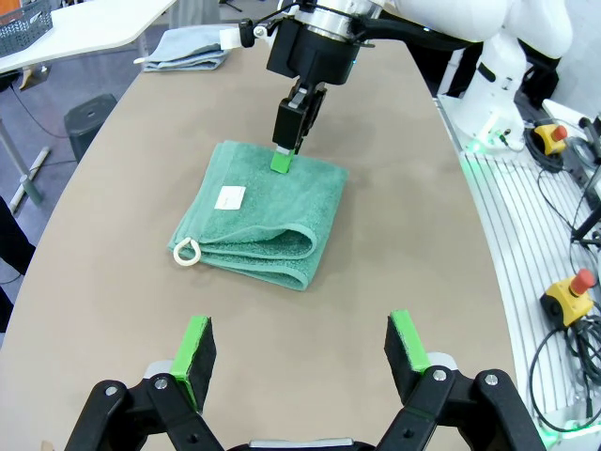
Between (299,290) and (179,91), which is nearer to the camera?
(299,290)

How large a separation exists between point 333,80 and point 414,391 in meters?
0.333

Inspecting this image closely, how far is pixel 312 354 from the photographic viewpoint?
0.315 meters

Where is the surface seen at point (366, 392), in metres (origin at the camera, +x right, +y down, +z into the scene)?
(0.065, 0.153, 0.296)

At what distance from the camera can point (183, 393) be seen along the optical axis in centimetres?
9.1

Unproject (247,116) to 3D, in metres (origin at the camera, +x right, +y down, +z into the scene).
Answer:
(-0.082, -0.182, 0.519)

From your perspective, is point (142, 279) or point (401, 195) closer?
point (142, 279)

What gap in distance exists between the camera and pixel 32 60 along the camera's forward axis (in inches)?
27.78

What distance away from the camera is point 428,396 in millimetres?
84

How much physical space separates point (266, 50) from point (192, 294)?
0.564 m

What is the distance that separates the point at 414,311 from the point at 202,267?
0.236m

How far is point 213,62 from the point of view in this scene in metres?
0.610

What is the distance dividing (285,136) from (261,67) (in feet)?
1.106

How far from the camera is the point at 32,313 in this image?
0.303 meters

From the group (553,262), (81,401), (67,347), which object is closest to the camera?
(81,401)

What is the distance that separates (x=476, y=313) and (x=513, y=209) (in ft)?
1.362

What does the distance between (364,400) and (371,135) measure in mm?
385

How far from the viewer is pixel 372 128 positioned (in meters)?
0.525

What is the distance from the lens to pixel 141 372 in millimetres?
287

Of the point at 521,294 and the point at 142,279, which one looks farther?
the point at 521,294

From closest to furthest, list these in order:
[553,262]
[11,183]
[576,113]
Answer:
1. [553,262]
2. [576,113]
3. [11,183]

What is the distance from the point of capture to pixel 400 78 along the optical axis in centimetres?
63.8

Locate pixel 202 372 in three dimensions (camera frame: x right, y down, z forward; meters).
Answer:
(-0.035, 0.052, 0.114)
